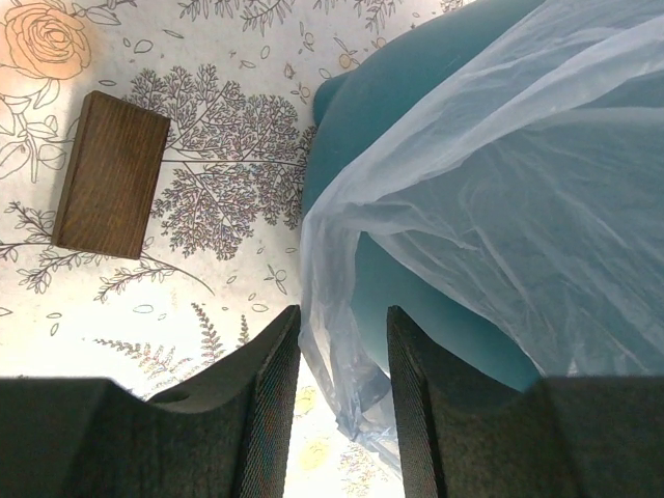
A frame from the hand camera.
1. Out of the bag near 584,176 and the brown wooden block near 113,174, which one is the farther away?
Between the brown wooden block near 113,174 and the bag near 584,176, the one that lies farther from the camera is the brown wooden block.
